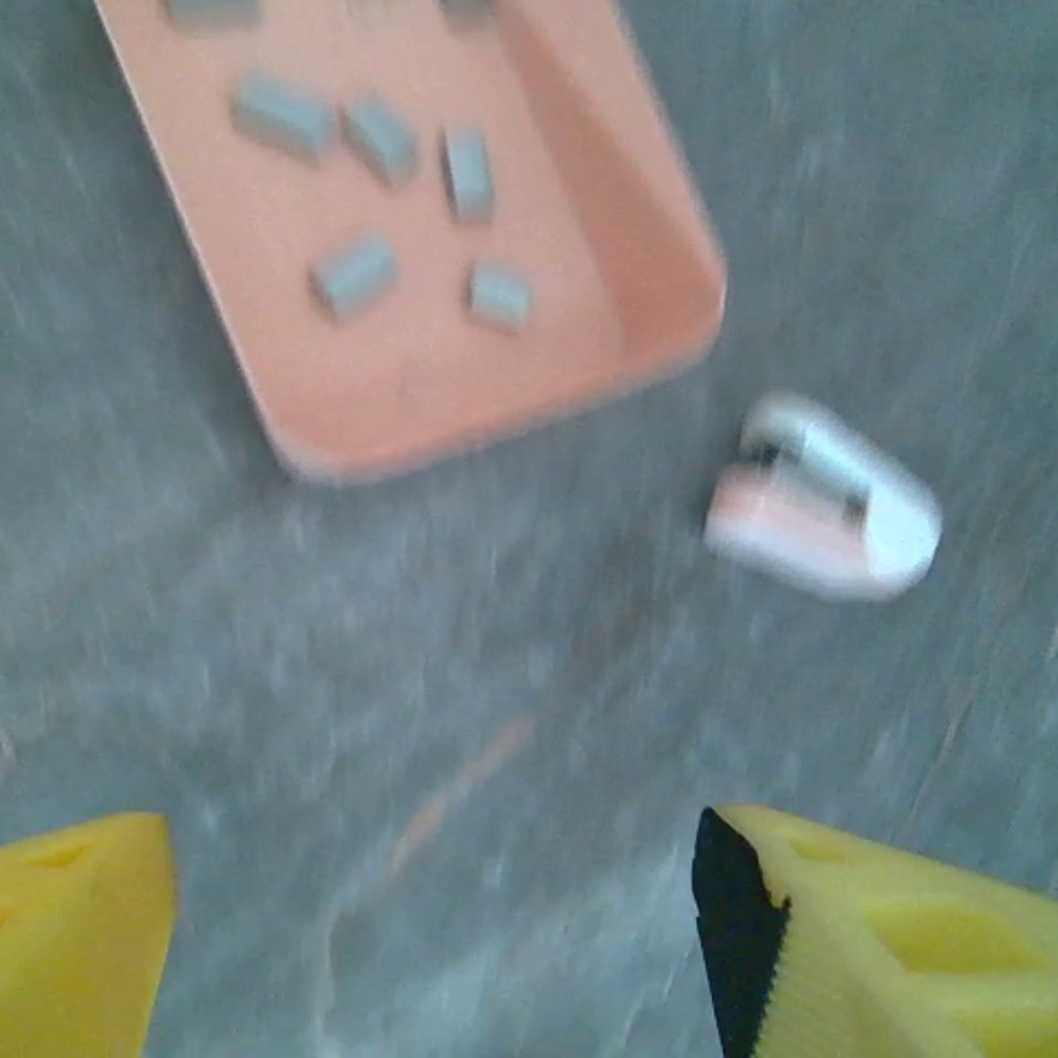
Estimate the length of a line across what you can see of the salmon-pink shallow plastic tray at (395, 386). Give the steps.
Physical span ≈ 13.0 cm
Edges: (199, 259), (649, 84)
Span in the image = sqrt((649 - 199)^2 + (259 - 84)^2) = 483 px
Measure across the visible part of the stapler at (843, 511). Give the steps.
Physical span ≈ 6.2 cm
Edges: (737, 465), (933, 550)
Span in the image = sqrt((933 - 737)^2 + (550 - 465)^2) = 214 px
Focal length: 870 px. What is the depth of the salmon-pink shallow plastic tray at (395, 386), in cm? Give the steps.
Distance from the camera = focal length * physical span / span in the image = 870 * 13.0 / 483 = 23.4 cm
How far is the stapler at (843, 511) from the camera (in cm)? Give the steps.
Distance from the camera = focal length * physical span / span in the image = 870 * 6.2 / 214 = 25.2 cm
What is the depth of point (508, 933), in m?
0.24
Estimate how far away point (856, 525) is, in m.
0.26
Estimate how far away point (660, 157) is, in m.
0.23
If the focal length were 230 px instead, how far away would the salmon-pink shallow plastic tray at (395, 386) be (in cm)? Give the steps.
Distance from the camera = focal length * physical span / span in the image = 230 * 13.0 / 483 = 6.2 cm
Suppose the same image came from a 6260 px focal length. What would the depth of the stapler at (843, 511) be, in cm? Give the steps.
Distance from the camera = focal length * physical span / span in the image = 6260 * 6.2 / 214 = 181.4 cm
